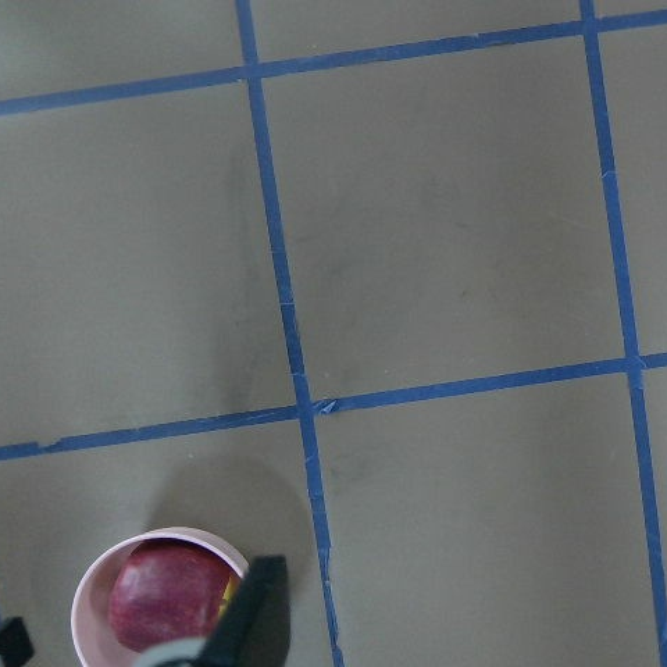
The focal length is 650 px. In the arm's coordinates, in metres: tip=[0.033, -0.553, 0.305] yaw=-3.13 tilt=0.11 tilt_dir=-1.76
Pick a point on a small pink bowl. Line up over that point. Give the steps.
Small pink bowl: at (97, 646)
Where the gripper would land: (444, 420)
Error right in the picture ≈ -0.231 m
Error up in the picture ≈ -0.137 m
Picture right, in the arm's axes = (cos(yaw), sin(yaw)) = (cos(-3.13), sin(-3.13)) = (-1.000, -0.012)
Picture up, in the arm's axes = (-sin(yaw), cos(yaw)) = (0.012, -1.000)
Move = error right × picture right + error up × picture up = -0.231 × (-1.000, -0.012) + (-0.137) × (0.012, -1.000) = (0.229, 0.140) m
Goal = tip + move = (0.033, -0.553) + (0.229, 0.140) = (0.262, -0.413) m
Length of the move = √(0.229² + 0.140²) = 0.268 m
Lined up already (within 0.02 m)? 0.268 ≥ 0.02, so no
